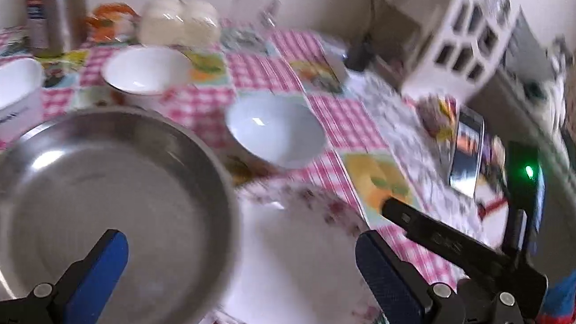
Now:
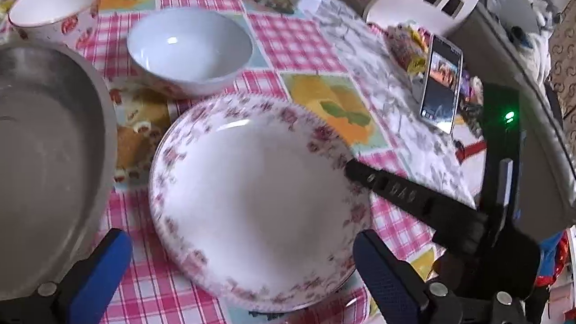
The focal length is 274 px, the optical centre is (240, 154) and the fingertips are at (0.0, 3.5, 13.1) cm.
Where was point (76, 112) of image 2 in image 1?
[190, 182]
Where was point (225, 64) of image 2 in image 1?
[301, 149]
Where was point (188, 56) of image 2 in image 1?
[273, 139]
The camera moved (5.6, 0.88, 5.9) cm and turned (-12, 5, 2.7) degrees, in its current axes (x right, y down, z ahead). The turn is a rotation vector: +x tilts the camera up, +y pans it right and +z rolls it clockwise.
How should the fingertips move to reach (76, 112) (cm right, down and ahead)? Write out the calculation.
In image 1: (190, 182)
Lens distortion: too large to triangulate
Depth ≈ 17.4 cm
Right of the camera ≈ -12.0 cm
Down from the camera ≈ -3.1 cm
Offset = (right, down, depth) − fingertips = (-12.0, -3.1, 17.4) − (0.0, 3.5, 13.1) = (-12.0, -6.6, 4.3) cm
Between the fingers? no
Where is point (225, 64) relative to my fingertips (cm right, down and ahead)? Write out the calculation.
In image 1: (301, 149)
Lens distortion: small
Corrected for the turn = (301, 149) rotated by (12, -5, -2.7) degrees = (276, 89)
Parallax in x = 276 − 225 = 51 px
Pixels from centre = 276 − 240 = 36 px
Depth = (focal length × move right − pixels from centre × move ahead) / parallax = (274 × 5.6 − 36 × 5.9) / 51 = (1534.4 − 212.4) / 51 = 1322 / 51 = 25.9 cm
Right of the camera ≈ -1.4 cm
Down from the camera ≈ -8.8 cm
Offset = (right, down, depth) − fingertips = (-1.4, -8.8, 25.9) − (0.0, 3.5, 13.1) = (-1.4, -12.3, 12.8) cm
Between the fingers? no
